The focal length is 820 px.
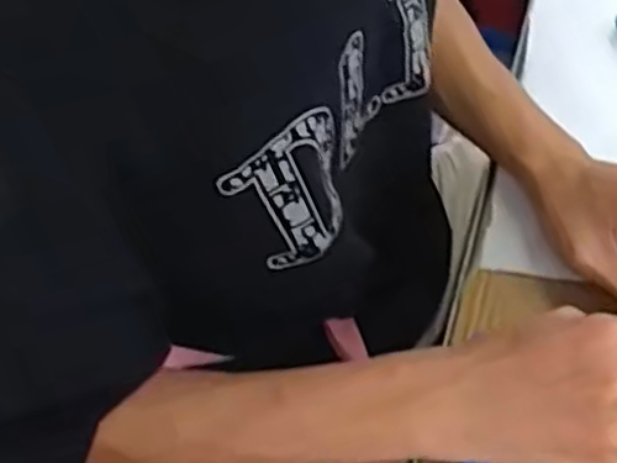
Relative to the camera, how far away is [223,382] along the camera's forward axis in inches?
16.00

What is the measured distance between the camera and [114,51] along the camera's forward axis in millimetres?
319

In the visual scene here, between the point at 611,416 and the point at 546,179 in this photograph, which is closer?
the point at 611,416

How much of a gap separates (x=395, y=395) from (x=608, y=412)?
3.73 inches

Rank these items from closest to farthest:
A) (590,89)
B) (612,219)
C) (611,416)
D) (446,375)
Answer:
(611,416) < (446,375) < (612,219) < (590,89)

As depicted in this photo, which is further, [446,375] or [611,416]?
[446,375]

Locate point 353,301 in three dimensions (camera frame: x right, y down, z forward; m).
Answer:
(0.030, 0.047, 0.548)

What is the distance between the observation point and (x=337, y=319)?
548mm

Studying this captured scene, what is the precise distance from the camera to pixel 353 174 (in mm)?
505

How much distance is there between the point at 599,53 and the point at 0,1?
17.25 inches

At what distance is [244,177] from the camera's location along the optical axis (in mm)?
369

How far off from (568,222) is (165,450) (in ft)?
0.775

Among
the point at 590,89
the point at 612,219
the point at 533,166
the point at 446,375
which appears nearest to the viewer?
the point at 446,375

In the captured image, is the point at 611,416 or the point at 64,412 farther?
the point at 64,412

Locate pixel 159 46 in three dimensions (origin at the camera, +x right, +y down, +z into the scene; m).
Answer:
(-0.056, -0.071, 0.323)

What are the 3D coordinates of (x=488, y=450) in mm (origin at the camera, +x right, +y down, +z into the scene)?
(80, 97, 358)

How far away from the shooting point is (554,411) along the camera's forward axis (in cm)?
34.4

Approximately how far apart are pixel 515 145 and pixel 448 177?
12.27 inches

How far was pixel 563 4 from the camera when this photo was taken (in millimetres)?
612

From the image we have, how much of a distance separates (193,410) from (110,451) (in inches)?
1.62

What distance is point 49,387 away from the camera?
36.6cm

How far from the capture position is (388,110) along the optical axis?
1.644 feet

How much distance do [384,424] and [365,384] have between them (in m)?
0.020
